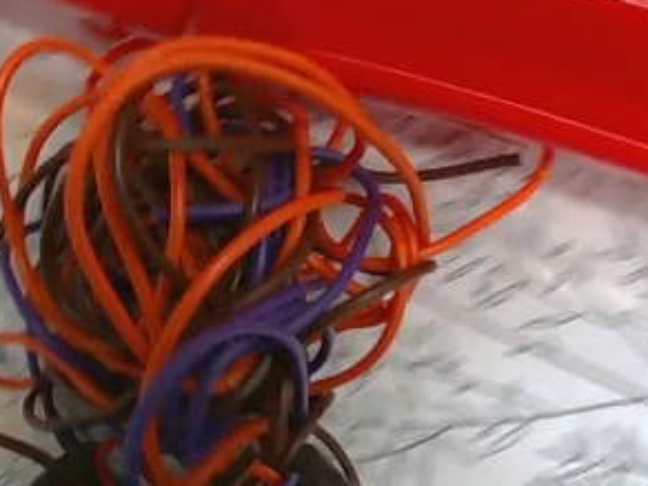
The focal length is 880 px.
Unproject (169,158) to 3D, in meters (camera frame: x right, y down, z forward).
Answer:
(-0.021, -0.012, 0.121)

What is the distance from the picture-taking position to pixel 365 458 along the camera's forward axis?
0.157 metres

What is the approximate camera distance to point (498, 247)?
0.155m

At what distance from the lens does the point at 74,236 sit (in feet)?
0.385

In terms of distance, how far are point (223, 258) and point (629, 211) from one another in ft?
0.245

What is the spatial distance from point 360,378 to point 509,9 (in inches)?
2.75

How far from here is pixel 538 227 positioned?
0.155 meters

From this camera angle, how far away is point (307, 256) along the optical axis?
0.415 feet

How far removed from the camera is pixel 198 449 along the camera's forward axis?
126 millimetres

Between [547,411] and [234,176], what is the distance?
0.073 metres

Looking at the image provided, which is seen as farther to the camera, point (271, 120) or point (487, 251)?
point (487, 251)

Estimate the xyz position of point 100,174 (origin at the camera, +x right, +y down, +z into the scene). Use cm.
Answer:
(-3.0, -0.9, 11.7)

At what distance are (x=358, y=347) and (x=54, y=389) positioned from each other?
0.177 ft

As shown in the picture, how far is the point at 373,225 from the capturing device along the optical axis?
0.436 feet

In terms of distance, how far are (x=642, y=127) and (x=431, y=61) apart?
28 mm

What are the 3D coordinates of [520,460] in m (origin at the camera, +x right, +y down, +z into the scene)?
(0.035, 0.039, 0.158)

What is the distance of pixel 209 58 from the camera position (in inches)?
4.45

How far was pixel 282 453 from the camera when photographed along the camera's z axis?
0.435 feet

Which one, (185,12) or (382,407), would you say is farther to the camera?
(382,407)

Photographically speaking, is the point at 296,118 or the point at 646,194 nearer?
the point at 296,118

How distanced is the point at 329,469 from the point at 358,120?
0.049 metres
